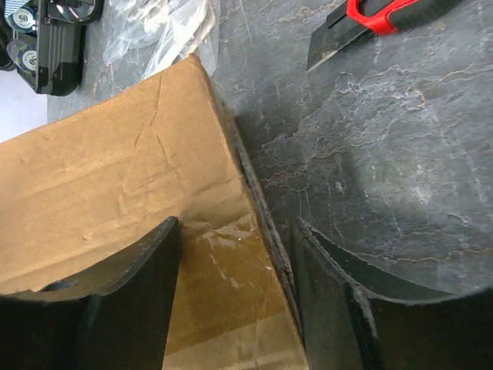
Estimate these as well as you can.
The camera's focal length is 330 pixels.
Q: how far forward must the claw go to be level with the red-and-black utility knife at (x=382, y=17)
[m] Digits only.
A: 0.058
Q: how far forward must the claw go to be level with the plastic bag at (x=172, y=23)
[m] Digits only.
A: 0.204
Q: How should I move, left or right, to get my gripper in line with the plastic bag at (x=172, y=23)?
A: left
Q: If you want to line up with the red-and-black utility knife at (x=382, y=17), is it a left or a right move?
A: right
